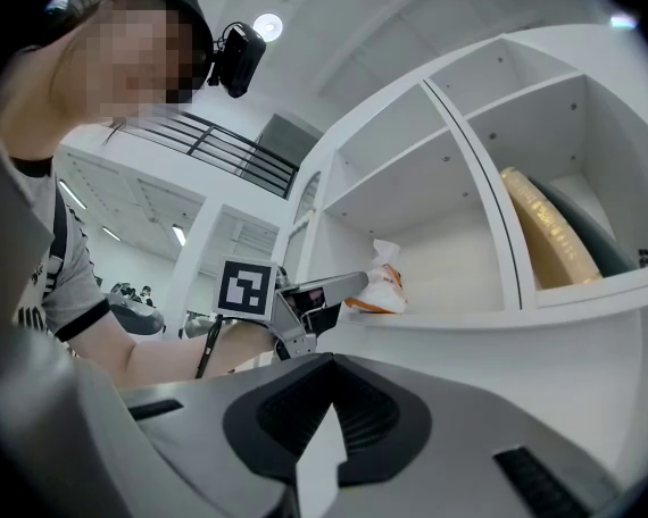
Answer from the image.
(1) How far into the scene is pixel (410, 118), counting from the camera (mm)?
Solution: 415
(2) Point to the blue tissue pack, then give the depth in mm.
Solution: Not in the image
